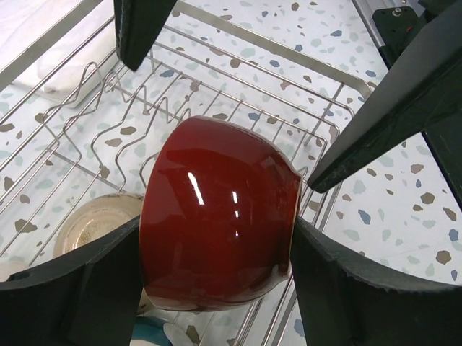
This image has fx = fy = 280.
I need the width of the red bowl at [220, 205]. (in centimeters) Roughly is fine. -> Approx. 7 centimeters.
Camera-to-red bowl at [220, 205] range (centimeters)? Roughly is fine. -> Approx. 12 centimeters.
